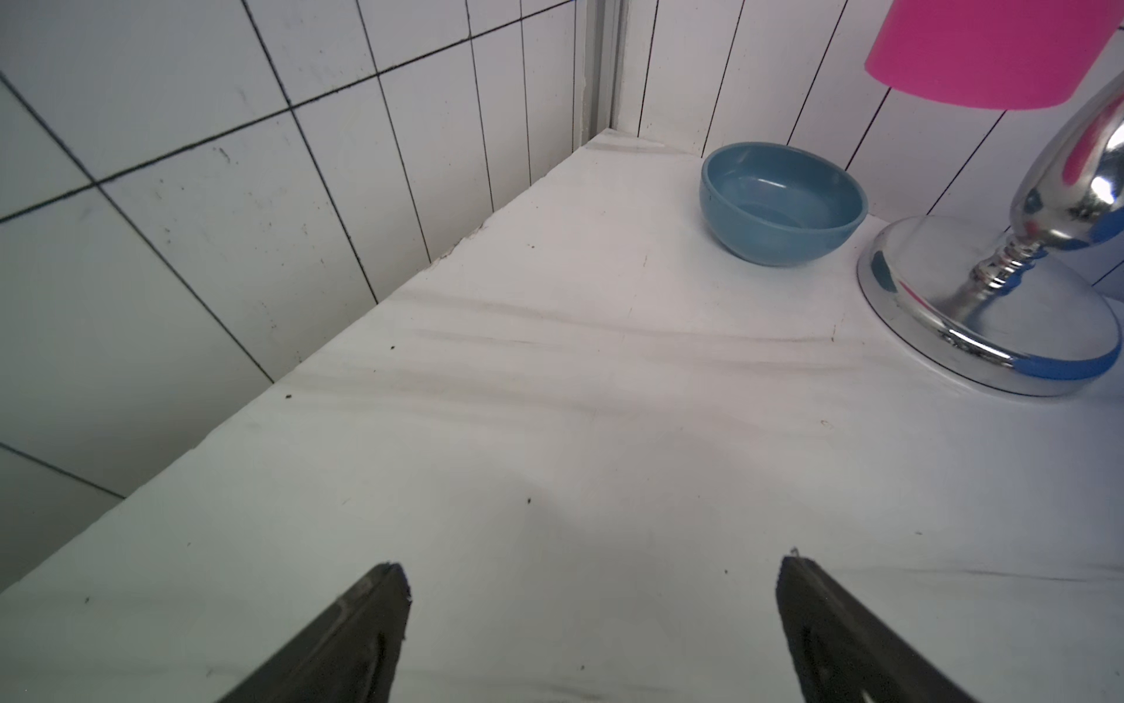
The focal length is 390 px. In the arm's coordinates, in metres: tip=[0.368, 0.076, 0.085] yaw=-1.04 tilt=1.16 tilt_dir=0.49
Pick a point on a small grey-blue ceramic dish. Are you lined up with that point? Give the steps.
Small grey-blue ceramic dish: at (784, 204)
Going straight down, the gripper lands at: (560, 622)
Error right in the picture ≈ 0.189 m
Error up in the picture ≈ 0.293 m
Picture right, in the arm's axes = (cos(yaw), sin(yaw)) = (cos(-1.04), sin(-1.04)) = (0.506, -0.862)
Picture up, in the arm's axes = (-sin(yaw), cos(yaw)) = (0.862, 0.506)
Move = error right · picture right + error up · picture up = 0.189 · (0.506, -0.862) + 0.293 · (0.862, 0.506) = (0.348, -0.015) m
Target = tip + move = (0.368, 0.076) + (0.348, -0.015) = (0.716, 0.061) m
Distance to move = √(0.348² + (-0.015)²) = 0.348 m
Lined up (within 0.02 m)? 0.348 ≥ 0.02, so no
